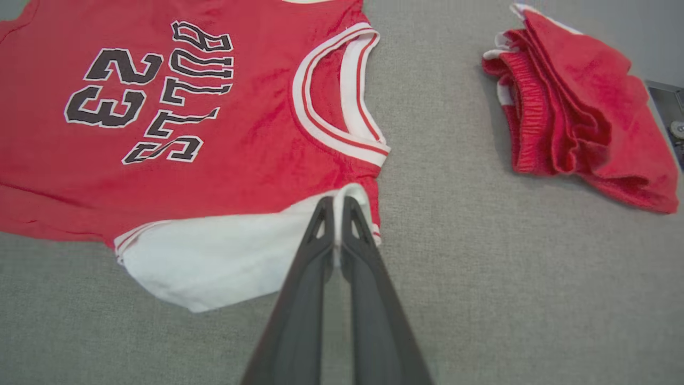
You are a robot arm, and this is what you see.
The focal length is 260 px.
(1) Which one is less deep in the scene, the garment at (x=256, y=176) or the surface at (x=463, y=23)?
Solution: garment at (x=256, y=176)
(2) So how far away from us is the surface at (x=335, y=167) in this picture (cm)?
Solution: 20.7
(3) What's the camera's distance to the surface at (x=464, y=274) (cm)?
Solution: 19.0
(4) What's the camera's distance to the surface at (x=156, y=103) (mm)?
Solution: 229
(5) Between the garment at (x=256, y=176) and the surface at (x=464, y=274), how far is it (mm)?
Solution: 173
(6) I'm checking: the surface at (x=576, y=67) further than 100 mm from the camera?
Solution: yes
